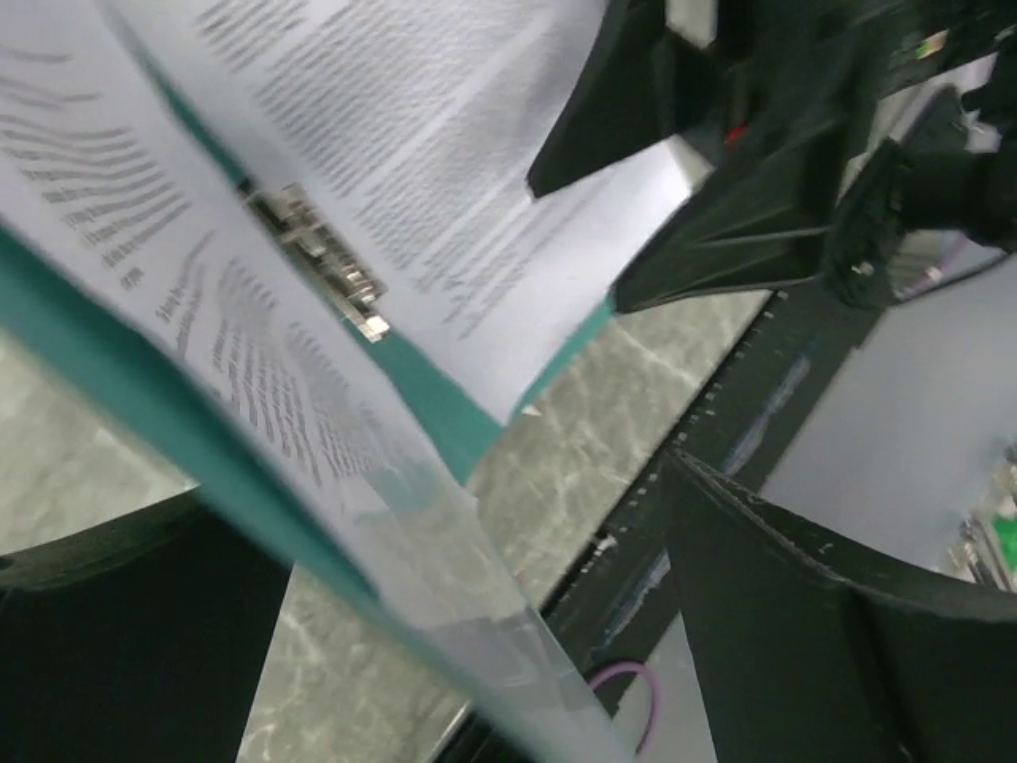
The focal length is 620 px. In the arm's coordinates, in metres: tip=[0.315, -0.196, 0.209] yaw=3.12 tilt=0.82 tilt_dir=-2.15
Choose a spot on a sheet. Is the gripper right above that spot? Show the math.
Sheet: at (410, 115)
Where the gripper would land: (305, 346)
Gap right in the picture ≈ 0.057 m
Gap up in the picture ≈ 0.116 m
Picture right, in the arm's axes = (cos(yaw), sin(yaw)) = (cos(3.12), sin(3.12)) = (-1.000, 0.022)
Picture up, in the arm's axes = (-sin(yaw), cos(yaw)) = (-0.022, -1.000)
Move = gap right × picture right + gap up × picture up = 0.057 × (-1.000, 0.022) + 0.116 × (-0.022, -1.000) = (-0.060, -0.115) m
Target = tip + move = (0.315, -0.196) + (-0.060, -0.115) = (0.255, -0.311) m
Distance to move = √((-0.060)² + (-0.115)²) = 0.130 m
Lined up (within 0.02 m)? 0.130 ≥ 0.02, so no
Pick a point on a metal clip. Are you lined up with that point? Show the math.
Metal clip: at (291, 218)
Where the gripper would land: (305, 346)
Gap right in the picture ≈ -0.004 m
Gap up in the picture ≈ 0.064 m
Picture right, in the arm's axes = (cos(yaw), sin(yaw)) = (cos(3.12), sin(3.12)) = (-1.000, 0.022)
Picture up, in the arm's axes = (-sin(yaw), cos(yaw)) = (-0.022, -1.000)
Move = gap right × picture right + gap up × picture up = -0.004 × (-1.000, 0.022) + 0.064 × (-0.022, -1.000) = (0.003, -0.064) m
Target = tip + move = (0.315, -0.196) + (0.003, -0.064) = (0.318, -0.260) m
Distance to move = √(0.003² + (-0.064)²) = 0.064 m
Lined up (within 0.02 m)? 0.064 ≥ 0.02, so no
